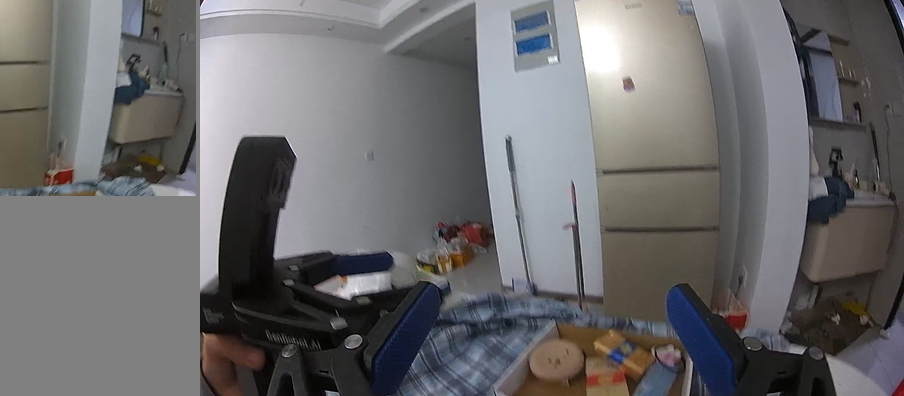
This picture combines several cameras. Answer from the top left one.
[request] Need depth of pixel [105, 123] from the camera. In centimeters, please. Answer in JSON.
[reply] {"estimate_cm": 156.2}
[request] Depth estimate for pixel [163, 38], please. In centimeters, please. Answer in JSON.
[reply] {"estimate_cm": 226.9}
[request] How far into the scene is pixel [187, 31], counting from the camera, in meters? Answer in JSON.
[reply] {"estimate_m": 2.067}
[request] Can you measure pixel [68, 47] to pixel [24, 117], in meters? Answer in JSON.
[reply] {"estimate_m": 0.642}
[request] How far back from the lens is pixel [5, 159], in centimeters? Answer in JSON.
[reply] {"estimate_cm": 113.1}
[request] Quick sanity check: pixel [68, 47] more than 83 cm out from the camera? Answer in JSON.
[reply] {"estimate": true}
